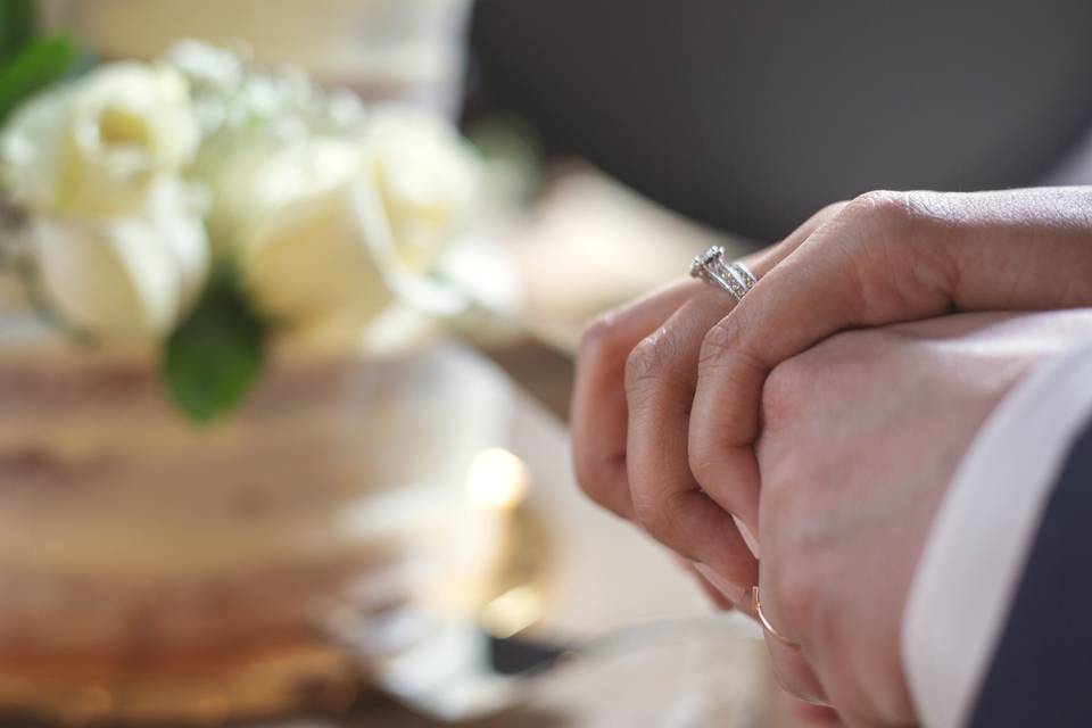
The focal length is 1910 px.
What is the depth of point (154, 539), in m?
0.594
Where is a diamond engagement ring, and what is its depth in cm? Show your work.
Pixel: (724, 273)
Endpoints: (695, 257), (751, 288)
Size in pixels = sqrt((751 - 695)^2 + (288 - 257)^2) = 64 px
Actual size ≈ 1.4 cm
Distance = focal length * actual size / size in pixels = 1910 * 1.4 / 64 = 41.8 cm
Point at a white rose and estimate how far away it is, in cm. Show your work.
Pixel: (350, 215)
Endpoints: (243, 274), (471, 151)
Size in pixels = sqrt((471 - 243)^2 + (274 - 151)^2) = 259 px
Actual size ≈ 7.7 cm
Distance = focal length * actual size / size in pixels = 1910 * 7.7 / 259 = 56.8 cm
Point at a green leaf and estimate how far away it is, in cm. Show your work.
Pixel: (215, 353)
Endpoints: (196, 421), (234, 283)
Size in pixels = sqrt((234 - 196)^2 + (421 - 283)^2) = 143 px
Actual size ≈ 4.2 cm
Distance = focal length * actual size / size in pixels = 1910 * 4.2 / 143 = 56.1 cm
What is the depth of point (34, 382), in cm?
56.7
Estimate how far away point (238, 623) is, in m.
0.609
